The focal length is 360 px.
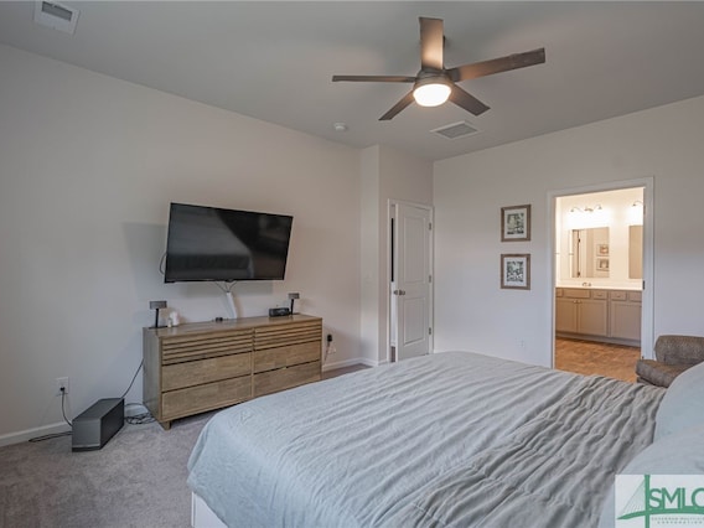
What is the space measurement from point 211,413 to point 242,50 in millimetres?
2863

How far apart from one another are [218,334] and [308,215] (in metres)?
1.79

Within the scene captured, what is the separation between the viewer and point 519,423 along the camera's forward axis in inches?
52.7

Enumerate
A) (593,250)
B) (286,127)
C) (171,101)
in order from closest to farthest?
(171,101) < (286,127) < (593,250)

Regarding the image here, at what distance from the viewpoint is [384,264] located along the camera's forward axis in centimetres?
454

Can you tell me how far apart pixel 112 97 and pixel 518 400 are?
11.6ft

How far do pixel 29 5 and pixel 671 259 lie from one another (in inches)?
210

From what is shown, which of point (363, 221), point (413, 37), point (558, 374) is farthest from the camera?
point (363, 221)

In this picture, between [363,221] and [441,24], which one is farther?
[363,221]

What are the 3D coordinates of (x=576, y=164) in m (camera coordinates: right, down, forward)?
(2.48, -1.10, 4.00)

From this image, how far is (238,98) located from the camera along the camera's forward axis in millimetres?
3248

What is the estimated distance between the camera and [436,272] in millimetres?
5198

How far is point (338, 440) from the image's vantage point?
1.19 metres

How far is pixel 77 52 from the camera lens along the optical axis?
8.33 feet

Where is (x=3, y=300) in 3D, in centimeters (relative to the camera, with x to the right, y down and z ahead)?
(-241, 25, 243)

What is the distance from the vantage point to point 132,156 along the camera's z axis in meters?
2.95

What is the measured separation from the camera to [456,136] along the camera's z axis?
13.9 ft

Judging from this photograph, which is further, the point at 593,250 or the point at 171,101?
the point at 593,250

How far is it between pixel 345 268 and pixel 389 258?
0.60m

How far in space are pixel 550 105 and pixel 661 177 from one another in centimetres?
129

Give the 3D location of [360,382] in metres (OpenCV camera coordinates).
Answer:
(0.04, 0.59, 1.79)

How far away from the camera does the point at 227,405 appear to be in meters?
2.98

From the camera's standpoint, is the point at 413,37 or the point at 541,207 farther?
the point at 541,207
